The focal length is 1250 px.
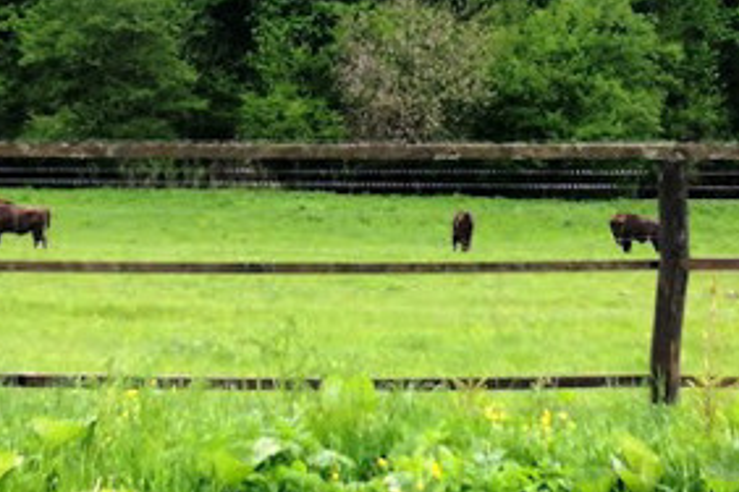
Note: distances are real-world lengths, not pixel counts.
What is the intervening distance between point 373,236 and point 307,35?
2136cm

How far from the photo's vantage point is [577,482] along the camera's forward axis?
518 centimetres

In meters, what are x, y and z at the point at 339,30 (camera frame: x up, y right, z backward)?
(7.90, -1.10, -45.47)

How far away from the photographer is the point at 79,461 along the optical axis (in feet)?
17.2

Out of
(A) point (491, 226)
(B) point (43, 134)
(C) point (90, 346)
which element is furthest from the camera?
(B) point (43, 134)

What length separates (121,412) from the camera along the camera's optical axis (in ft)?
19.0

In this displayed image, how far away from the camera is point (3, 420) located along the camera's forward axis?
5885 millimetres

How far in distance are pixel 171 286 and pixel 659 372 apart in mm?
13456

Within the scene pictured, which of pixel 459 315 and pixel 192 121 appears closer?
pixel 459 315

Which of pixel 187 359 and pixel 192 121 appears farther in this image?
pixel 192 121

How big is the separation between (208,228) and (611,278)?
34.0 feet

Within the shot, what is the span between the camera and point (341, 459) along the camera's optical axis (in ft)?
17.2

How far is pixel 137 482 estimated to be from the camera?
513 cm

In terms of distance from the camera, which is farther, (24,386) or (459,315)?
(459,315)

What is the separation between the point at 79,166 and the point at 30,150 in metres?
33.9

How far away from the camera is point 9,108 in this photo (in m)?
47.3

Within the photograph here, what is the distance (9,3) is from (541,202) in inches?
932

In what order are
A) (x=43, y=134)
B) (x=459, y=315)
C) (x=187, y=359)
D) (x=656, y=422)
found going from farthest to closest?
(x=43, y=134) → (x=459, y=315) → (x=187, y=359) → (x=656, y=422)

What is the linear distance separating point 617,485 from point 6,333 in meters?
10.6

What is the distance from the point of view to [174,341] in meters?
13.0

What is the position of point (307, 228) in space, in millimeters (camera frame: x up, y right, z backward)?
(402, -1412, -28924)

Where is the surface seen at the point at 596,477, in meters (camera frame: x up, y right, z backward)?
(-0.95, 0.94, -5.20)

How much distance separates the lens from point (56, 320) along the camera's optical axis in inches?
617
